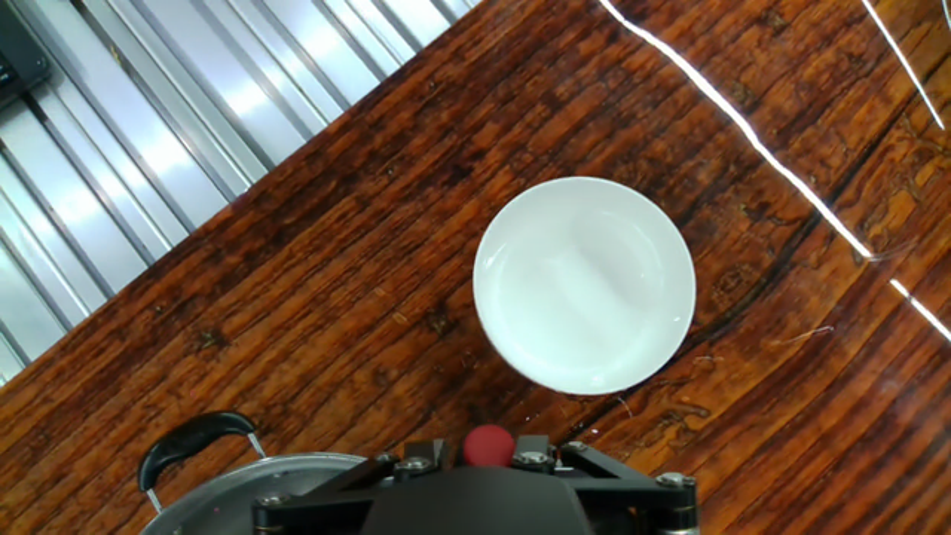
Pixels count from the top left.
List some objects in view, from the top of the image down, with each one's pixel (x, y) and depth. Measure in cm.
black electronic device: [24, 64]; 54.1 cm
white bowl: [583, 286]; 52.4 cm
metal pot: [222, 506]; 44.4 cm

